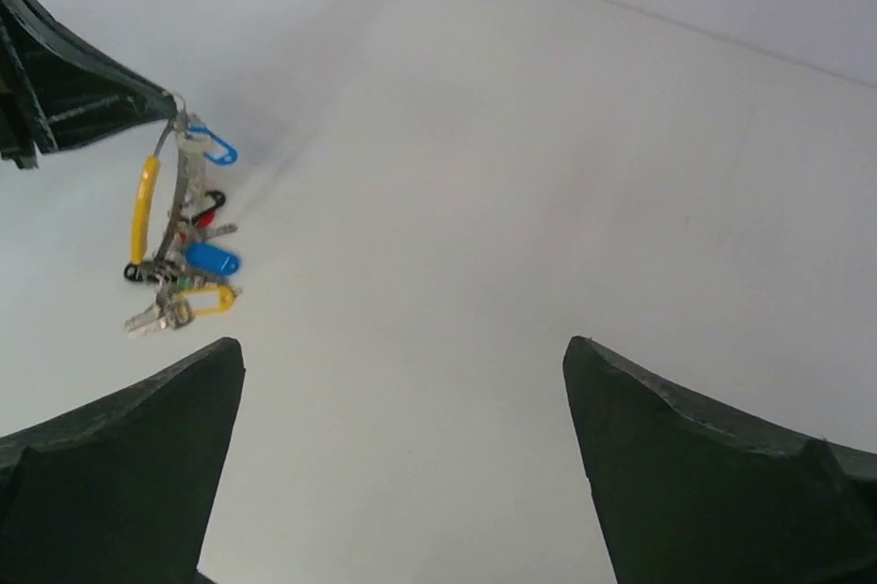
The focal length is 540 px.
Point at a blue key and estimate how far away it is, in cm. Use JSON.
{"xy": [215, 260], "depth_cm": 45.9}
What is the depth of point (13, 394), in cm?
41.2
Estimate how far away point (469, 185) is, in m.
0.50
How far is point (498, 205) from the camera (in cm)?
48.6
